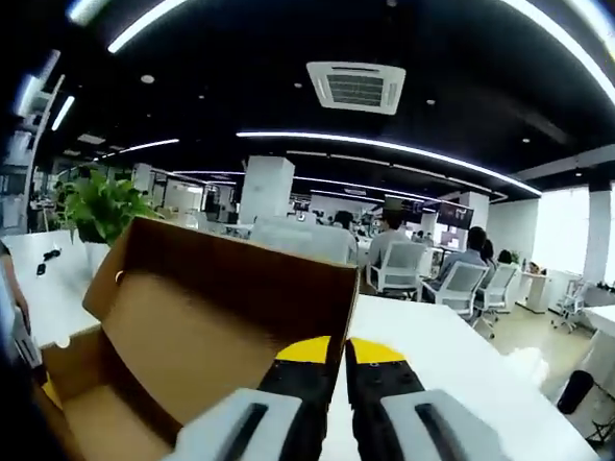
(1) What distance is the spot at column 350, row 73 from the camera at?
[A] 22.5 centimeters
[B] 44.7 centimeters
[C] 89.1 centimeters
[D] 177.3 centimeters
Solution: D
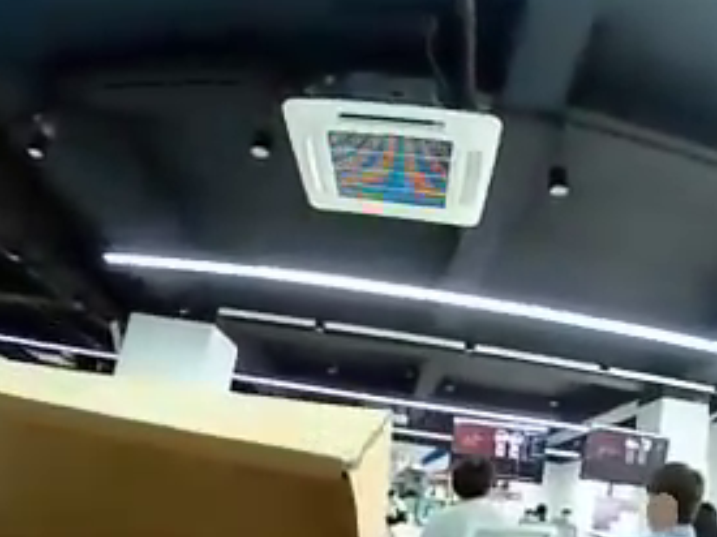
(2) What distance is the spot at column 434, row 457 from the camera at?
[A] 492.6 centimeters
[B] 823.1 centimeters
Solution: A
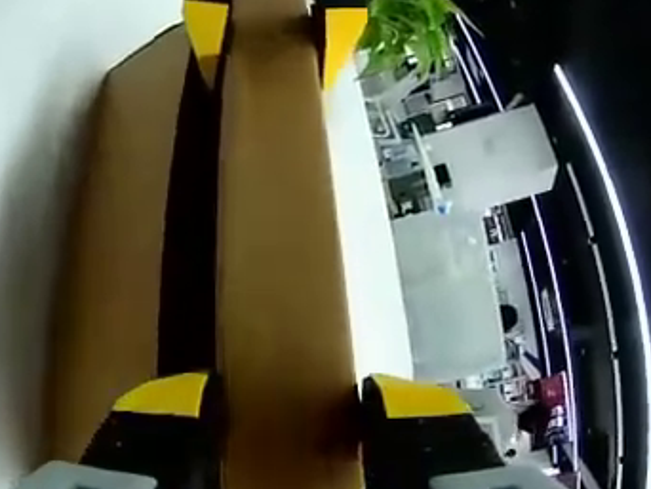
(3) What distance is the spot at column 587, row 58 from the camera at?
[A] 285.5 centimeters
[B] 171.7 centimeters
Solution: A
